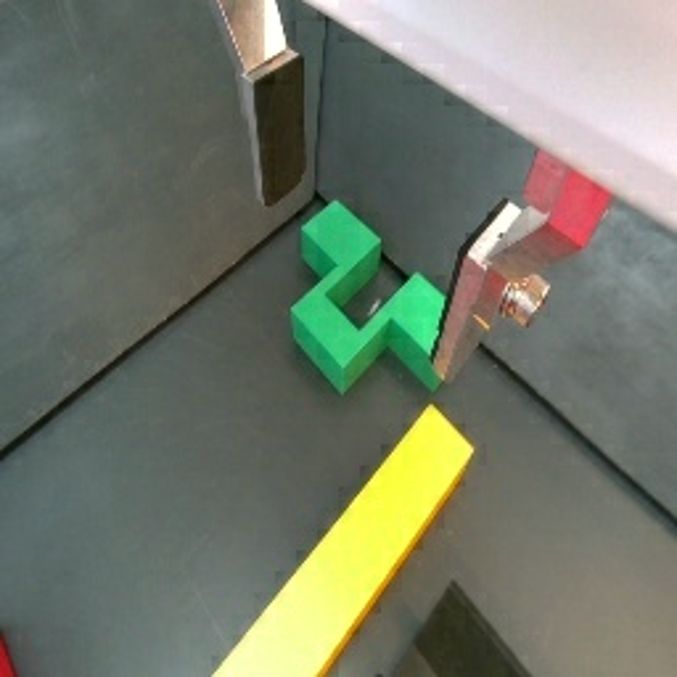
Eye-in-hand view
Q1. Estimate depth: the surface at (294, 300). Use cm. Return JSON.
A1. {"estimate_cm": 38.2}

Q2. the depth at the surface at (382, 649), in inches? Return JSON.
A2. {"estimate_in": 10.0}

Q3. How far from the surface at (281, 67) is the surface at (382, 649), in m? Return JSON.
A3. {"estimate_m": 0.247}

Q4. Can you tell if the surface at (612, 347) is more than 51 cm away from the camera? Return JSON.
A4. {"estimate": false}

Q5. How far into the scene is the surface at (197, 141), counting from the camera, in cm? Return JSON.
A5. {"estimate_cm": 36.6}

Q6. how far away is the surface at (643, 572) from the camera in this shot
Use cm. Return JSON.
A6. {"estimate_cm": 27.4}

